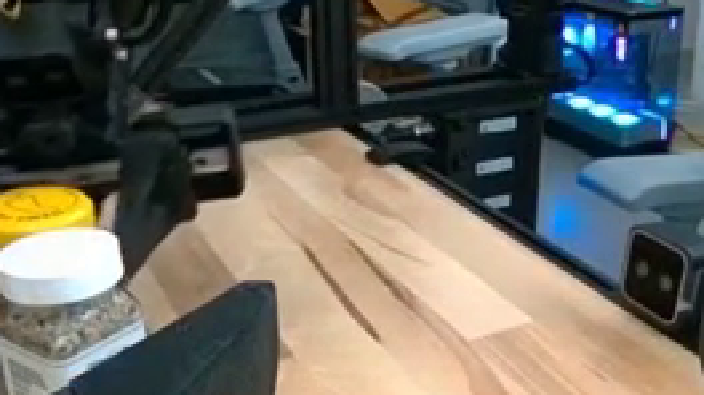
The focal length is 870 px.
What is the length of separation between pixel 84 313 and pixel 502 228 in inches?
13.26

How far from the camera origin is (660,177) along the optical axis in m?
0.692

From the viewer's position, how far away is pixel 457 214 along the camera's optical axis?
24.42 inches

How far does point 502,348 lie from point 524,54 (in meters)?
0.420

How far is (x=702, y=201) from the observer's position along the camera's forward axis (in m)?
0.683

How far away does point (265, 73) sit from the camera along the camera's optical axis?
2.931 feet

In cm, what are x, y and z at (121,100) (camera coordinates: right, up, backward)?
(-12.0, 5.1, -45.7)

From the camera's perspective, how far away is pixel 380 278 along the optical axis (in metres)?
0.533

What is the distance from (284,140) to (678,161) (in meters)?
0.350

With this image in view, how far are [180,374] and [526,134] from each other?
75.5 cm

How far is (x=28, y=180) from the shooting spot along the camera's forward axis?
439mm

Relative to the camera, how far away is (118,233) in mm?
416

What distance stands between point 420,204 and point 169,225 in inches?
9.26

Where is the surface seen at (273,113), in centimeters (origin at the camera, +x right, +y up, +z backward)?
(-7.2, 7.9, -80.9)

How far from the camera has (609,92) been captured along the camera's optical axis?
175.8cm

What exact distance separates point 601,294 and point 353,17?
39.2cm

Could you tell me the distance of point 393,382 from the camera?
0.434m

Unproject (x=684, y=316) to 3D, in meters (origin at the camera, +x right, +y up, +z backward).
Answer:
(0.166, -0.059, -0.425)
